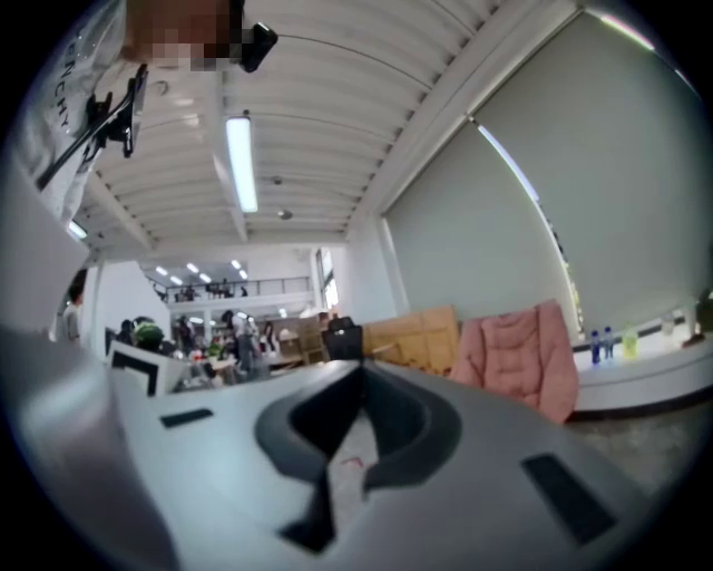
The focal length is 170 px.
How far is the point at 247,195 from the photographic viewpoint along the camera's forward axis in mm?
1469

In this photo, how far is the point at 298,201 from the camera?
2.210 m

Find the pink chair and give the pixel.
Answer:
(519, 358)

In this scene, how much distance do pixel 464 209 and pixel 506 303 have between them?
88.3cm

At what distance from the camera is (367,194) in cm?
232.2

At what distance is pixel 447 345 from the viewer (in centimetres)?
129.4

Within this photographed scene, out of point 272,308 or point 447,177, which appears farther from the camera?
point 272,308

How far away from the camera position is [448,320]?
1.297 meters

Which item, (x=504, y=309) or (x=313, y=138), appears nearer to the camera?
(x=504, y=309)

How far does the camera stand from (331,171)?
1850 millimetres

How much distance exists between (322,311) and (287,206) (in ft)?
6.851

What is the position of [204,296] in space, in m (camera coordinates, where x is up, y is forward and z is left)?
(-0.319, 2.840, 3.378)

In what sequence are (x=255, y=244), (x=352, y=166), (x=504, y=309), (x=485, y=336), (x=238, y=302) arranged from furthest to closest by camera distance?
(x=238, y=302), (x=255, y=244), (x=352, y=166), (x=504, y=309), (x=485, y=336)

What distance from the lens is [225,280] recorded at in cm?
308.6

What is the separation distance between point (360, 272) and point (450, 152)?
211.1cm

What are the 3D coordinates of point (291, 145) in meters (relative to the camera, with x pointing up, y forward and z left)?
(1.409, 1.383, 0.719)

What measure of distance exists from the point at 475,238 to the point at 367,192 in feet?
5.494

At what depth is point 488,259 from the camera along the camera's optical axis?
1.155 metres
